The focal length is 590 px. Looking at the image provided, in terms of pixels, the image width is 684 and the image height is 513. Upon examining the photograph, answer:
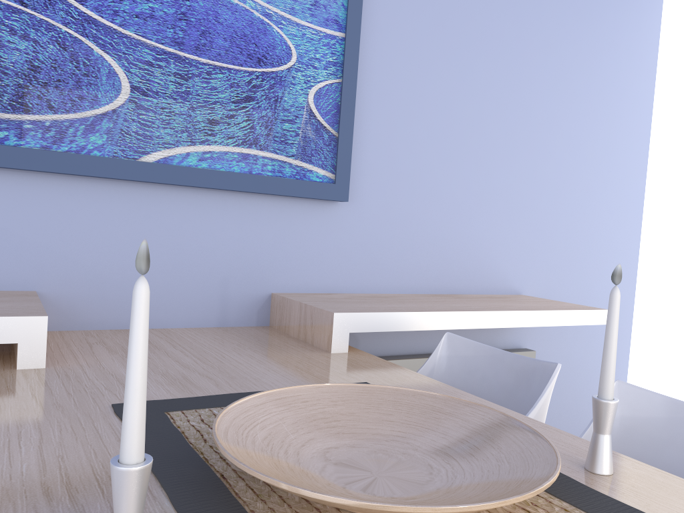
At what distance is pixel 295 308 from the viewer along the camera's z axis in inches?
78.1

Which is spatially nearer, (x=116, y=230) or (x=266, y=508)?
(x=266, y=508)

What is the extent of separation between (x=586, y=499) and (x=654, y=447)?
20.9 inches

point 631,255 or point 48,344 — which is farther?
point 631,255

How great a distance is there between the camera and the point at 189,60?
1877 mm

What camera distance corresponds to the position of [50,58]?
1680mm

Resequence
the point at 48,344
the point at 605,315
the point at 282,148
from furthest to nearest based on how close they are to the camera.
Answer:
the point at 605,315 > the point at 282,148 > the point at 48,344

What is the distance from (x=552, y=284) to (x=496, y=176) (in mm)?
650

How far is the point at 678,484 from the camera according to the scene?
957mm

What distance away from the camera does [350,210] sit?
230cm

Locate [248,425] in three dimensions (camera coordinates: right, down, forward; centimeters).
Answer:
(-14, 26, 91)

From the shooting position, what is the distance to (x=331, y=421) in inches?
40.1

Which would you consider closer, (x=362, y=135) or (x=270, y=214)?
(x=270, y=214)

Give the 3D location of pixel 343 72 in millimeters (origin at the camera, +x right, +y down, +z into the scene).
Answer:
(6, -670, 2158)

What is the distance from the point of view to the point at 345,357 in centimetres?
173

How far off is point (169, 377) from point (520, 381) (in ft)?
3.07

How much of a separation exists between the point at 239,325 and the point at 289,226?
403 mm

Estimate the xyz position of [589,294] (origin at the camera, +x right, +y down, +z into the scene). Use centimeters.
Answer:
(128, 20, 307)

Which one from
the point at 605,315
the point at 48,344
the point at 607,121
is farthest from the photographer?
the point at 607,121

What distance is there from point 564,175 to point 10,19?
7.84ft

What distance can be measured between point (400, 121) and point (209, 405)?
5.10ft

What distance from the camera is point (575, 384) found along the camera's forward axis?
10.1 ft

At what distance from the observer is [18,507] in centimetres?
73
